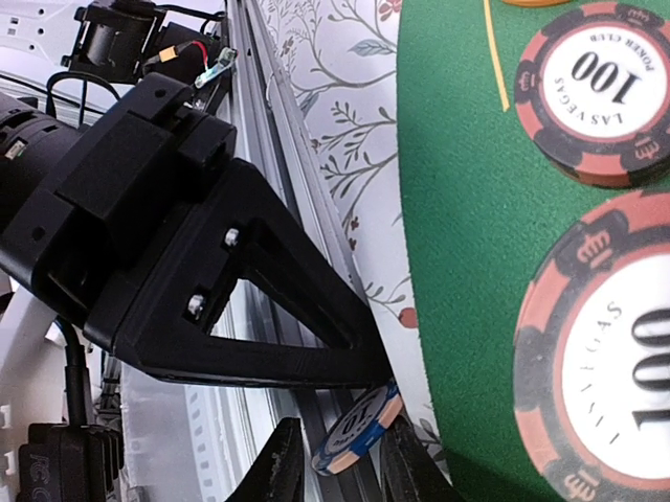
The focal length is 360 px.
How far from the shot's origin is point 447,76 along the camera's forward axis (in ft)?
0.300

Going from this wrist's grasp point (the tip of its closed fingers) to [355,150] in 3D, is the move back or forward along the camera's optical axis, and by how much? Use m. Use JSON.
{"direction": "forward", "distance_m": 0.029}

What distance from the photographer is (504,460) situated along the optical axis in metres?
0.060

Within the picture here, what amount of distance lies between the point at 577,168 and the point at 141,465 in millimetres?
480

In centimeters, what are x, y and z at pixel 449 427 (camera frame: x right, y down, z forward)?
(2.6, 4.1, 7.3)

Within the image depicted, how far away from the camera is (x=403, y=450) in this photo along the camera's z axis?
0.235 ft

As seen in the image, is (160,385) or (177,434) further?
(160,385)

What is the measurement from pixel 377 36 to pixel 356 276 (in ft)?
0.311

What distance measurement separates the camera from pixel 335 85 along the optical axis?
14.0cm

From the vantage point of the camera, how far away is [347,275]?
0.127m

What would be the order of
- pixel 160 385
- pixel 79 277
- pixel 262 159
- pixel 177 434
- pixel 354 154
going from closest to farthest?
pixel 79 277 < pixel 354 154 < pixel 262 159 < pixel 177 434 < pixel 160 385

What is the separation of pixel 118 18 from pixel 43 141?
0.787 feet

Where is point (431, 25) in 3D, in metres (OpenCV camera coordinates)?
(0.031, -0.073, 0.098)

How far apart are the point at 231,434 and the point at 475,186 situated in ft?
0.512

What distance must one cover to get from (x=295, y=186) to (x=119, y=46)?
0.243m

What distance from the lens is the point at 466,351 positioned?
74mm

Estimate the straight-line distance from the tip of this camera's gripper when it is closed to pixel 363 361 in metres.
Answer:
0.022

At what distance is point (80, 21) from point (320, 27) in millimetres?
233

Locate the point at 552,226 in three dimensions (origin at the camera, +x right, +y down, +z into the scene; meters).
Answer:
(0.044, -0.005, 0.064)

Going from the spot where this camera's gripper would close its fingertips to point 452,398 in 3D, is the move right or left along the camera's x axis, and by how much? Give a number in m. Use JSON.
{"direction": "right", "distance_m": 0.025}

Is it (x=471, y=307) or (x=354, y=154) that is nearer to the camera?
(x=471, y=307)

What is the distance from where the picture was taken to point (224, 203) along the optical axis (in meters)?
0.093

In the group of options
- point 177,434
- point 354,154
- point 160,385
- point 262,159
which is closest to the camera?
point 354,154

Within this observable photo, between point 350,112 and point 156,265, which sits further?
point 350,112

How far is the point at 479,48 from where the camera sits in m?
0.083

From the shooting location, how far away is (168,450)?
24.1 centimetres

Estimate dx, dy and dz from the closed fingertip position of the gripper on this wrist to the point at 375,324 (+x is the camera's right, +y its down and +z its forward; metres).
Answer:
(0.011, -0.029, 0.015)
